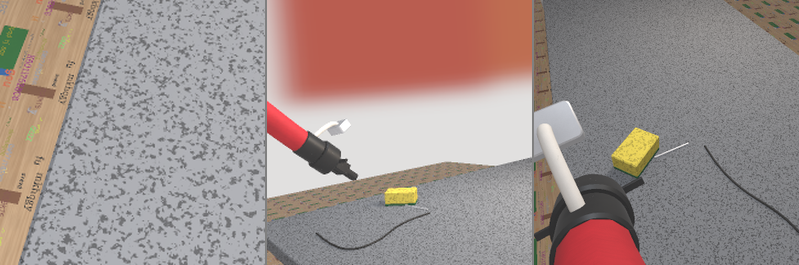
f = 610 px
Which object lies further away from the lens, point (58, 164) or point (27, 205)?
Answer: Point (27, 205).
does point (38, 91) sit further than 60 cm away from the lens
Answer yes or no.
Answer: Yes.
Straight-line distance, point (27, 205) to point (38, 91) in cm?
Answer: ~29.0 cm.
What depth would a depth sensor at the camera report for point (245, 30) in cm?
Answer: ~32.2 cm.
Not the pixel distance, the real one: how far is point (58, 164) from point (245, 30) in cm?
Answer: ~12.7 cm.
